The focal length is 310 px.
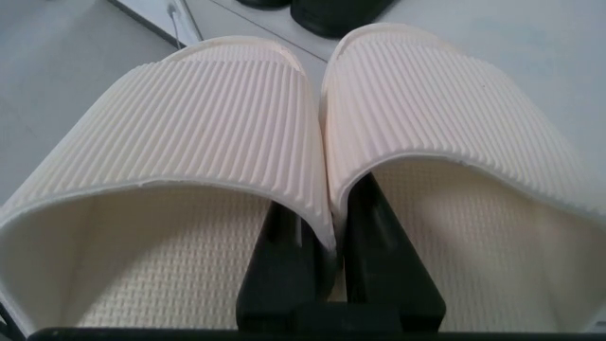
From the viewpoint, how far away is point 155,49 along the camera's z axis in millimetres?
1455

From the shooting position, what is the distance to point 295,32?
30.2 centimetres

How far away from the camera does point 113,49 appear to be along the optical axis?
148.5 centimetres

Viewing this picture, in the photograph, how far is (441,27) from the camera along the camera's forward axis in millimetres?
295

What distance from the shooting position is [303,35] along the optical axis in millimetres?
300

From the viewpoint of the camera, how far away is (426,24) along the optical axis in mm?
298

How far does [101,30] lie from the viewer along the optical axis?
5.084 feet

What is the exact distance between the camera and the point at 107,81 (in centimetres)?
140.6

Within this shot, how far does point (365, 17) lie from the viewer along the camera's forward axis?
0.913 ft
